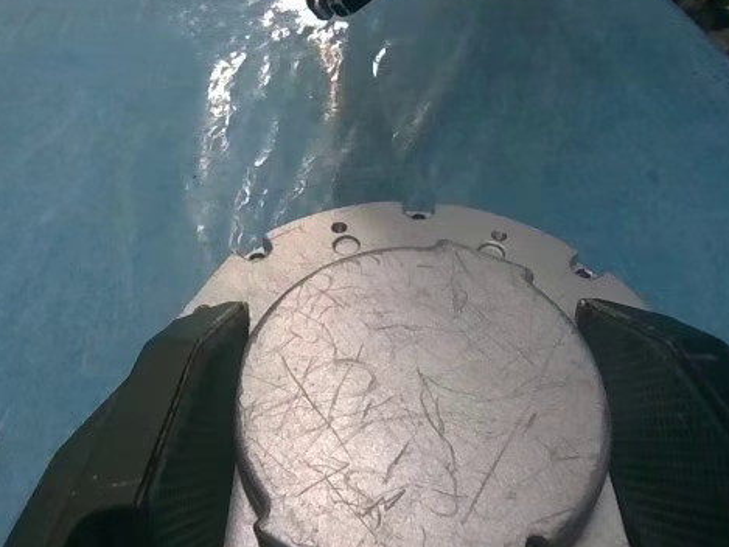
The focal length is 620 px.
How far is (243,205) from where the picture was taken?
0.604ft

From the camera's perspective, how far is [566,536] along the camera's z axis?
0.078m

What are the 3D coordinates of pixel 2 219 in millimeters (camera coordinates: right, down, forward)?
(-113, -17, 185)

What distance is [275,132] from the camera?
8.13 inches

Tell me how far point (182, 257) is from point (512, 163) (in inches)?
4.09

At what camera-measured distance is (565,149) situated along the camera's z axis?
0.195 meters

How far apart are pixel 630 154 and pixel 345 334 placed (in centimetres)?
13.7

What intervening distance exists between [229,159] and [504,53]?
0.114m

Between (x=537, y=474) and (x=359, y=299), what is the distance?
0.125ft

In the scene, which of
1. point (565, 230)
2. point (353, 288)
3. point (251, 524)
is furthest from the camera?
point (565, 230)

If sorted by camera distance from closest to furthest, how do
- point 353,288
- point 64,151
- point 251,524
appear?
point 251,524, point 353,288, point 64,151

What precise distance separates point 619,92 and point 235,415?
0.187 meters

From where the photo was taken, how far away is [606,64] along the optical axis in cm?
22.6

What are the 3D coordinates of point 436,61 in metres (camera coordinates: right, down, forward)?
(0.027, -0.080, 0.231)

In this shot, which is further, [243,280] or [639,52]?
[639,52]

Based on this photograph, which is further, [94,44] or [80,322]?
[94,44]

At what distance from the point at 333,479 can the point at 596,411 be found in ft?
0.128

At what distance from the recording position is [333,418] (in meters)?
0.087

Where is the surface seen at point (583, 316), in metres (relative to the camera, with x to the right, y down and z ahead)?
(0.037, 0.007, 0.103)

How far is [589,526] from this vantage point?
0.082 m

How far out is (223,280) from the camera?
11.0cm

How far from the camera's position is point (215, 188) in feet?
0.621
